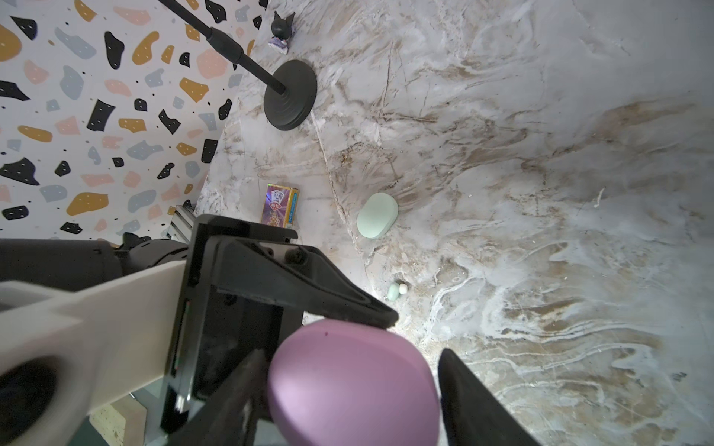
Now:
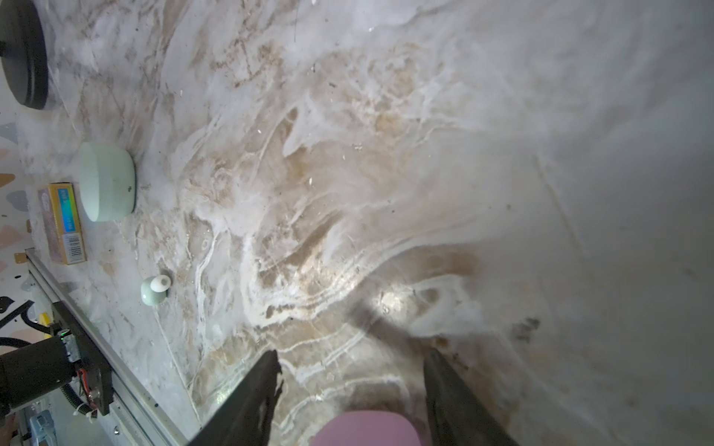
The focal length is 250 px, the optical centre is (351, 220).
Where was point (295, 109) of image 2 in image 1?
[565, 243]
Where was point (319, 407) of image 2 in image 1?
[530, 390]
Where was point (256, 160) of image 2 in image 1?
[525, 253]
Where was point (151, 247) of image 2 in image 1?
[390, 263]
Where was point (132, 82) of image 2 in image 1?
[420, 168]
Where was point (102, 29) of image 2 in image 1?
[399, 127]
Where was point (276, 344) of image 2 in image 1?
[504, 350]
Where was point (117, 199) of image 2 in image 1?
[385, 229]
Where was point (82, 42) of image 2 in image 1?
[369, 122]
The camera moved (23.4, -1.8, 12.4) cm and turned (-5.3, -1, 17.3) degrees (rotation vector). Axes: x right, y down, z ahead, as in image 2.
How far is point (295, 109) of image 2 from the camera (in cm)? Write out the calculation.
In image 1: (565, 243)
Lens distortion: small
Corrected for the turn = (565, 243) rotated by (5.3, 1, -17.3) degrees = (568, 154)
Parallax in x = 568 - 295 = 273 px
Pixels from centre = 568 - 351 = 217 px
Depth = (focal length * move right - pixels from centre * move ahead) / parallax = (250 * 23.4 - 217 * 12.4) / 273 = (5850 - 2690.8) / 273 = 3159.2 / 273 = 11.6 cm
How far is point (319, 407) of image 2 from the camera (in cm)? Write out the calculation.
In image 1: (530, 390)
Lens distortion: small, but non-square pixels can throw off triangulation
Depth ~ 13.0 cm
